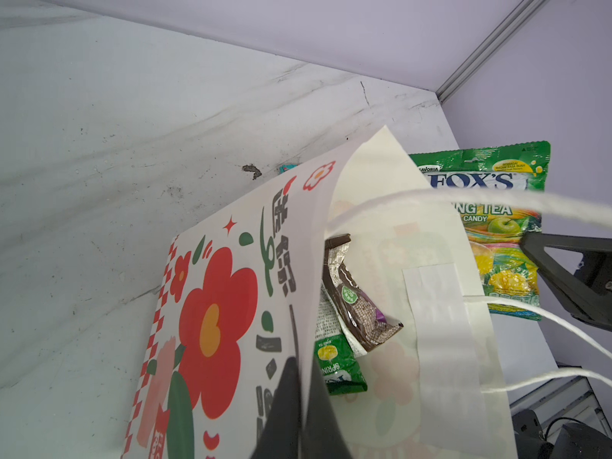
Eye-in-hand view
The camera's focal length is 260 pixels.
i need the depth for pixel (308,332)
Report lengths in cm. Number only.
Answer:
8.2
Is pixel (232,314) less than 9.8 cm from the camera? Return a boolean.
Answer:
false
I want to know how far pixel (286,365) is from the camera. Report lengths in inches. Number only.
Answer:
3.5
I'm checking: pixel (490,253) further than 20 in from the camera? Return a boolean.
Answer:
false
